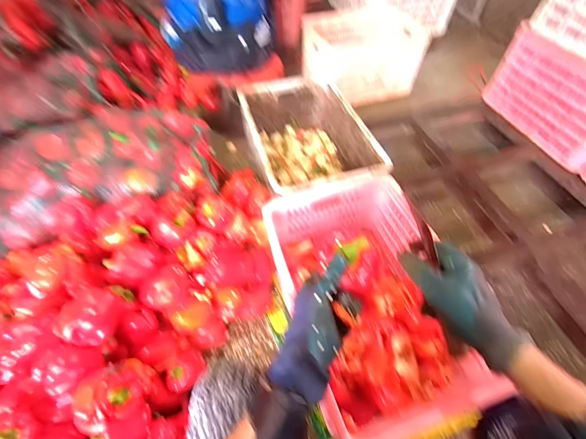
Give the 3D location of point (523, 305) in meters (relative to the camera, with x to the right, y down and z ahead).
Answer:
(0.691, 0.259, 0.844)

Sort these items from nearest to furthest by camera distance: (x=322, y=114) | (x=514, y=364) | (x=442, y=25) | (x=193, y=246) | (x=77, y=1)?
(x=514, y=364) → (x=193, y=246) → (x=322, y=114) → (x=77, y=1) → (x=442, y=25)

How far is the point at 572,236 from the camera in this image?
952mm

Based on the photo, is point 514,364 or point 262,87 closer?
point 514,364

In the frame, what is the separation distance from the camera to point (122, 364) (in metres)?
0.535

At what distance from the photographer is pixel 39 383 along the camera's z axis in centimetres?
51.9

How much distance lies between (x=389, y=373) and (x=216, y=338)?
16.66 inches

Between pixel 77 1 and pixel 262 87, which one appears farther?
pixel 77 1

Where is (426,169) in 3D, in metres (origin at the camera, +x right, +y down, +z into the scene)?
(0.533, -0.200, 1.125)

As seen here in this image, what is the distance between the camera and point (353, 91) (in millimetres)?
1383

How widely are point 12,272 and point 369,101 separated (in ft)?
4.932

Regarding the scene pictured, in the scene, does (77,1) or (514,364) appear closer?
(514,364)

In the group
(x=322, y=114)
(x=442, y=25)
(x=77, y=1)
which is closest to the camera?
(x=322, y=114)

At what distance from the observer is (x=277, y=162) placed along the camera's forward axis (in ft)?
3.638

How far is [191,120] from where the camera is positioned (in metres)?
0.902

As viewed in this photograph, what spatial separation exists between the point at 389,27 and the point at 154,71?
1.172 m

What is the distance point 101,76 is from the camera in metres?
1.170

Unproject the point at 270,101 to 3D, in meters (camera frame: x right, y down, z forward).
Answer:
(-0.086, -0.449, 1.070)

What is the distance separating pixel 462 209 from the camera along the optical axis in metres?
1.012

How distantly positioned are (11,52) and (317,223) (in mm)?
1324

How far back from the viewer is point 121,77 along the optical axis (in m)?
1.208

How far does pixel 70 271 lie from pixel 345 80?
1.294 metres

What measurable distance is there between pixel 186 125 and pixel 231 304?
574mm
